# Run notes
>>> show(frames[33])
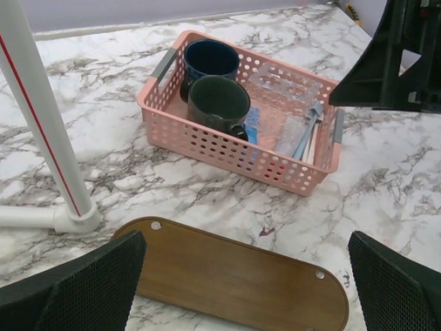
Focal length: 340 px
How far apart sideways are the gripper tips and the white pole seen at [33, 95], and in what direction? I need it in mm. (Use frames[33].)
left 157mm
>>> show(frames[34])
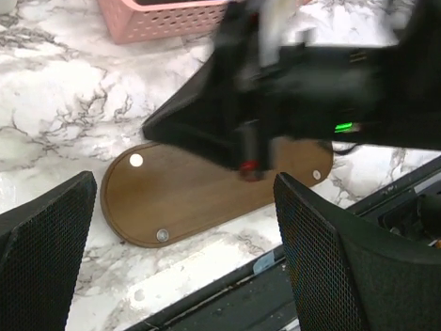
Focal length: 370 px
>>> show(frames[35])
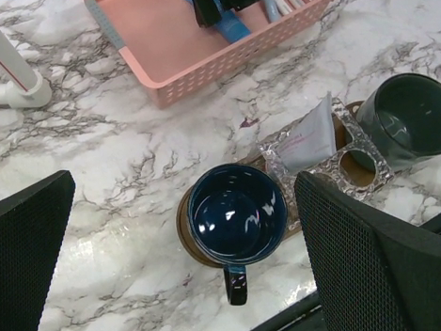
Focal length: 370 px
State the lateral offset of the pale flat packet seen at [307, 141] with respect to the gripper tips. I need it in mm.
right 96mm
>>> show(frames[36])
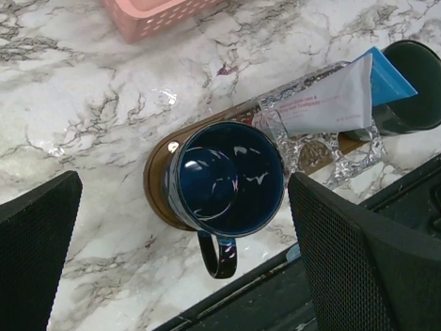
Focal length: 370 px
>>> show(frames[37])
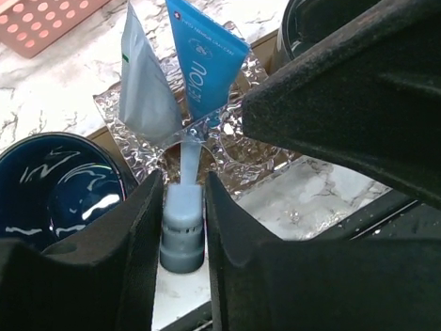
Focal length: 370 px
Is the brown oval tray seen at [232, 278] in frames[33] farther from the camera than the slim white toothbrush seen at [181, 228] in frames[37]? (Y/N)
Y
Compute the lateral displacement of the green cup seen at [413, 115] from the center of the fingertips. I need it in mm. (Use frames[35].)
right 253mm
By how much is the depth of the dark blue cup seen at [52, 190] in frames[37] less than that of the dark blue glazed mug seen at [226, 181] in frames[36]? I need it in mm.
72mm
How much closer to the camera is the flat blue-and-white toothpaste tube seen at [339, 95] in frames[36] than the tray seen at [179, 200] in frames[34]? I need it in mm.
112mm
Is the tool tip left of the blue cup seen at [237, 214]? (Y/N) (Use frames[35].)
Y
